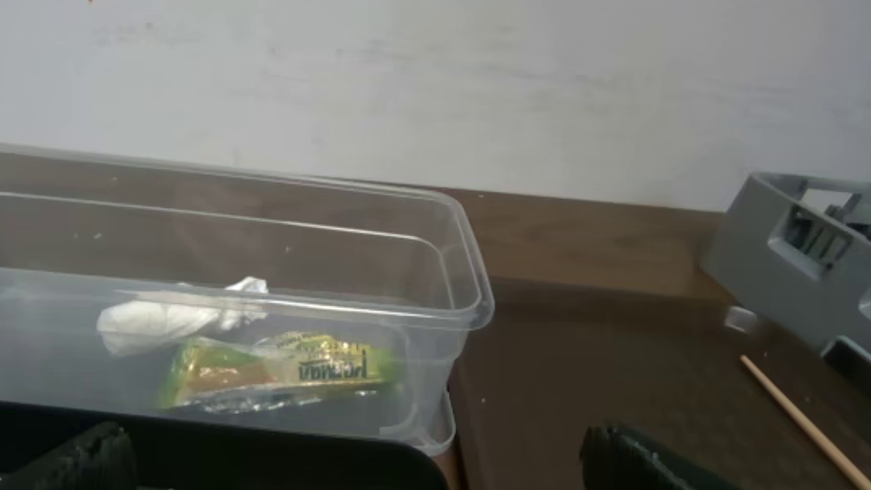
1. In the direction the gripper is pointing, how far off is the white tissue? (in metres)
0.141 metres
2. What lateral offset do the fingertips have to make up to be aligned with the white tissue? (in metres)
Left: 0.102 metres
